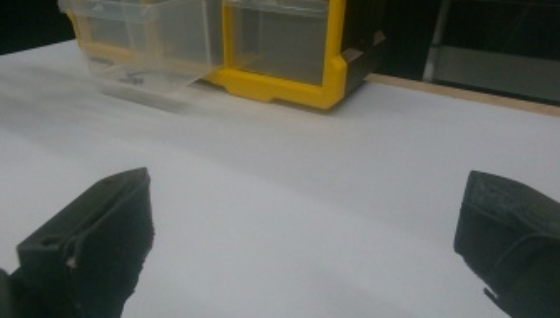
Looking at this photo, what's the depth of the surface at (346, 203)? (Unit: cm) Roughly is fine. 24 cm
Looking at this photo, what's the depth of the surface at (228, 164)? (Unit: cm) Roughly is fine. 28 cm
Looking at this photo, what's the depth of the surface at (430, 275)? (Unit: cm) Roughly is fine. 19 cm
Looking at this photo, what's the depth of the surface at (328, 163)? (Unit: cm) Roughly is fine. 29 cm
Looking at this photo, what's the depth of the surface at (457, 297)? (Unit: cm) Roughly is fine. 18 cm
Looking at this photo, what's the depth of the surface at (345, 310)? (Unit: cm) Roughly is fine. 17 cm
